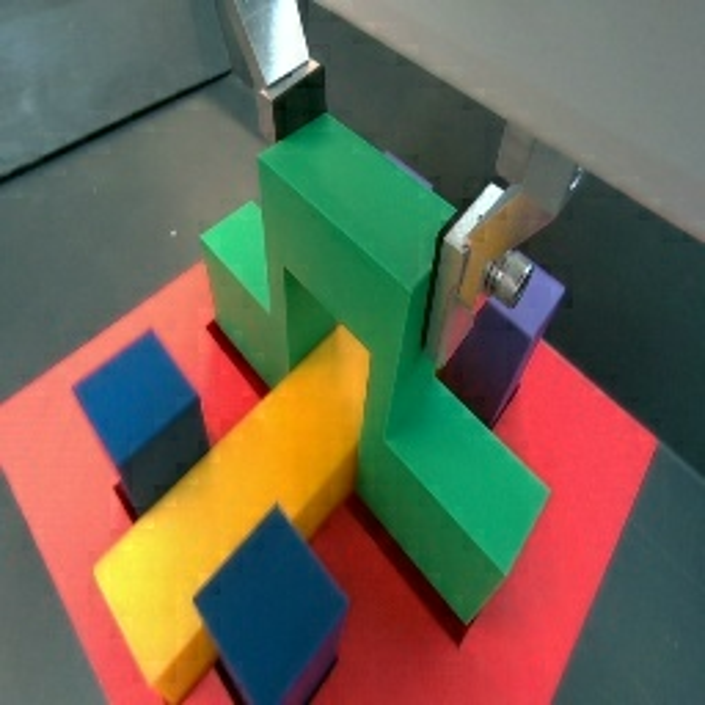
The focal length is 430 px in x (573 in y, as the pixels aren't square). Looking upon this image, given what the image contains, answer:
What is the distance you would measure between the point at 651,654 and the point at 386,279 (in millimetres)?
224

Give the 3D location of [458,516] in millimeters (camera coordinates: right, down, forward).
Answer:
(35, 38, 133)

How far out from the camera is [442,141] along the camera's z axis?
0.319 meters

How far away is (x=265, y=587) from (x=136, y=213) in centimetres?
29.7

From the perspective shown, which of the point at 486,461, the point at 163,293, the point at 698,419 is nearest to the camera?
the point at 486,461

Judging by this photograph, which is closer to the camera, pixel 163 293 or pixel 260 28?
pixel 260 28

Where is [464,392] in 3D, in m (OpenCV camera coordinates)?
(0.057, 0.014, 0.206)

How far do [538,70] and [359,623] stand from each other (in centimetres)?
15.1

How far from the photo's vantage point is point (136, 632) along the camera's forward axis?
5.18 inches

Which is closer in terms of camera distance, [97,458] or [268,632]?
[268,632]

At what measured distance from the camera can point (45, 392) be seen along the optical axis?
200mm

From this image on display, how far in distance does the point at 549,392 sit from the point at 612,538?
59 mm

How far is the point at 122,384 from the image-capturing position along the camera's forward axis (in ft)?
0.464

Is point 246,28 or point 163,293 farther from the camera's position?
point 163,293

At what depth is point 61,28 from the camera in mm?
366

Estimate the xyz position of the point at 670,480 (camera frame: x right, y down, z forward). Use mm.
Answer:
(204, 60, 266)

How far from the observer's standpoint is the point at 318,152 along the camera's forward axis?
13.0 centimetres

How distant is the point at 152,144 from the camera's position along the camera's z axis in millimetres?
385

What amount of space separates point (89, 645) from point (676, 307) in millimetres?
318

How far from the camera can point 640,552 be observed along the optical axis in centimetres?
24.3

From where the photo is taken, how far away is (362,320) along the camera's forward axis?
12.5cm

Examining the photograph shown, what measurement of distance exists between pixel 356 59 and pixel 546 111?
325mm

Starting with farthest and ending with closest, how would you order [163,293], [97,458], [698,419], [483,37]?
[698,419] > [163,293] > [97,458] > [483,37]
